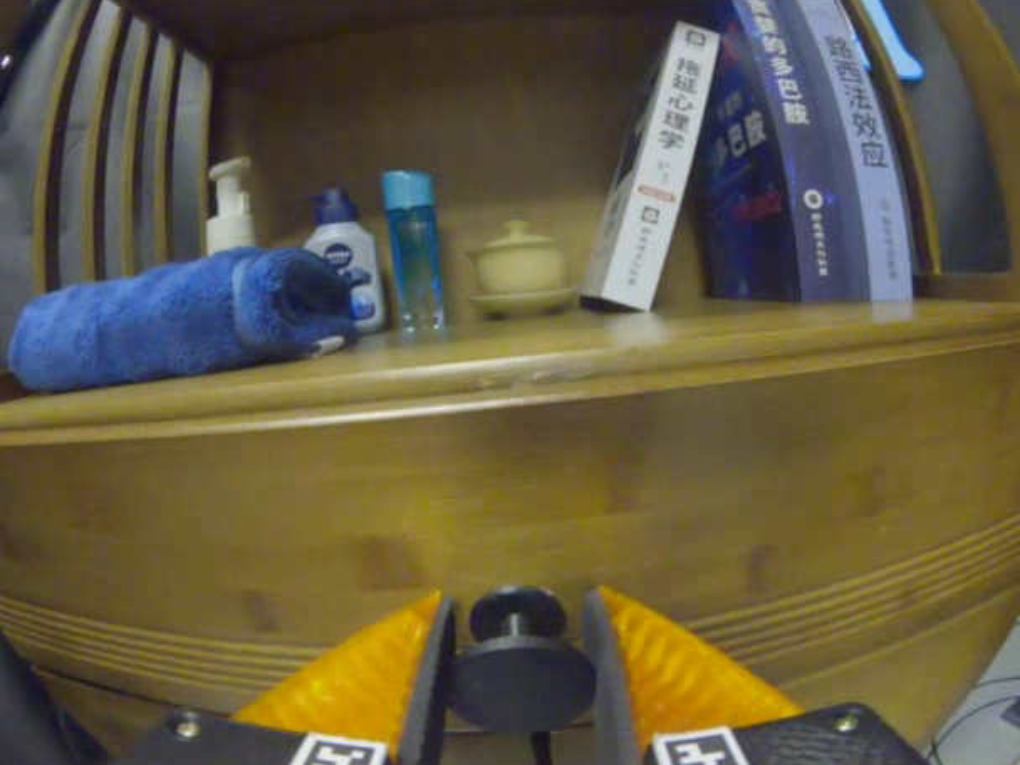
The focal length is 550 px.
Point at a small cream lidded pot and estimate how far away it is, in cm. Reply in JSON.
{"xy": [519, 265], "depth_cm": 38.4}
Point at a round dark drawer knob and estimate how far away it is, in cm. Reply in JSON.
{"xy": [517, 663], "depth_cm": 10.7}
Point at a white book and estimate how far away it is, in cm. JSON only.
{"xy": [653, 168], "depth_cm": 32.1}
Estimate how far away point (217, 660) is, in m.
0.147
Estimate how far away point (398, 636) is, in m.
0.115
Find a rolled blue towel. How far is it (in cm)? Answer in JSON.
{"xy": [175, 316], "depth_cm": 19.8}
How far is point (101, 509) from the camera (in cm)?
13.7
